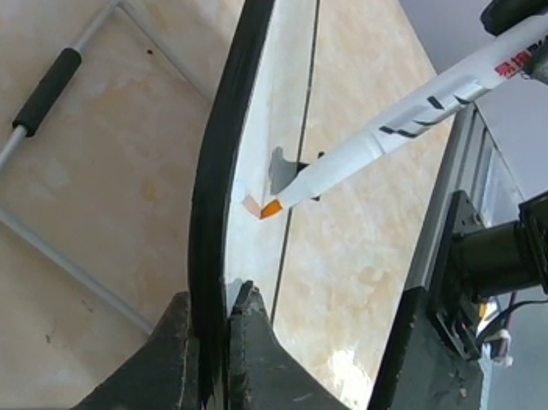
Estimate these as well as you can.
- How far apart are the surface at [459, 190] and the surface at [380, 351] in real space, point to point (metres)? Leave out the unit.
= 0.281
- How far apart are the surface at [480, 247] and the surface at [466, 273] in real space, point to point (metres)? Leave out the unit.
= 0.027
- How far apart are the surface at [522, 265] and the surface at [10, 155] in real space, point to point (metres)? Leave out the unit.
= 0.451
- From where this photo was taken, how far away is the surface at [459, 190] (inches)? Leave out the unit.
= 26.2
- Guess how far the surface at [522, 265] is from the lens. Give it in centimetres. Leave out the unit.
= 55.0
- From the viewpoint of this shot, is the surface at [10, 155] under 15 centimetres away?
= No
